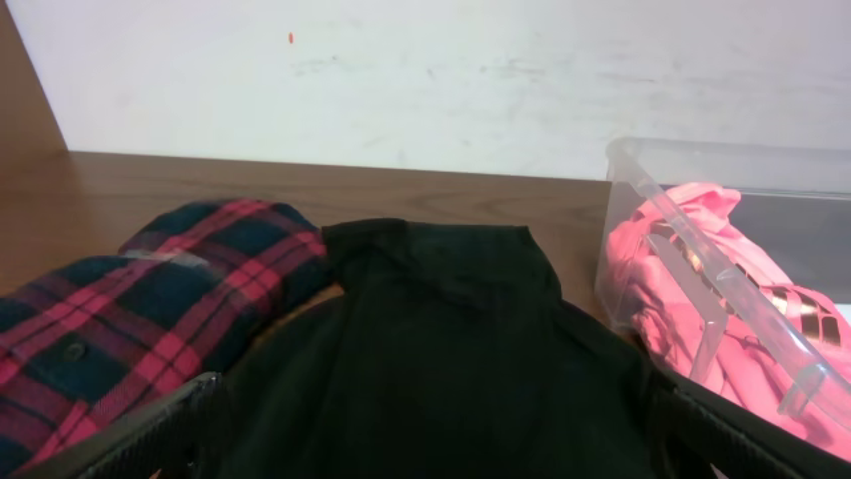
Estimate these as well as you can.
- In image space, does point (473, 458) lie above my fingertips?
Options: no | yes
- no
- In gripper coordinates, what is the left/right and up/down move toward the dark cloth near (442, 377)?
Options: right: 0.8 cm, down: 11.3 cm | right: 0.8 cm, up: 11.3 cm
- right: 0.8 cm, down: 11.3 cm
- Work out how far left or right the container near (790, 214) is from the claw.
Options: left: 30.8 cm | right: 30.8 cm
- right: 30.8 cm
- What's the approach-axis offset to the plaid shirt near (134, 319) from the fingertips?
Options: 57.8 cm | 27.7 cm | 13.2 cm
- 13.2 cm
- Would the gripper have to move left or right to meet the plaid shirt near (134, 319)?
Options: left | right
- left
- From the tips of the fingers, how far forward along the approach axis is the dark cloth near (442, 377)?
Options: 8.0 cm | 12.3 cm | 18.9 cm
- 12.3 cm
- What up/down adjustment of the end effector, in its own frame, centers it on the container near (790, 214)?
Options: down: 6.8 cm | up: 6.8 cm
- down: 6.8 cm
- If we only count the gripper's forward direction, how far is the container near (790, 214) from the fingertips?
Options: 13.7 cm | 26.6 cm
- 26.6 cm
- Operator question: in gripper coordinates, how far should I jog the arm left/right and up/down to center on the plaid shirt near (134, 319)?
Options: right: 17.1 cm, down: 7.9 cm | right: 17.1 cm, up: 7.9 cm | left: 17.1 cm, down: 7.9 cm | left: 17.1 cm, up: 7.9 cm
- left: 17.1 cm, down: 7.9 cm
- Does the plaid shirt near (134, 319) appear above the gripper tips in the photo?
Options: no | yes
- yes
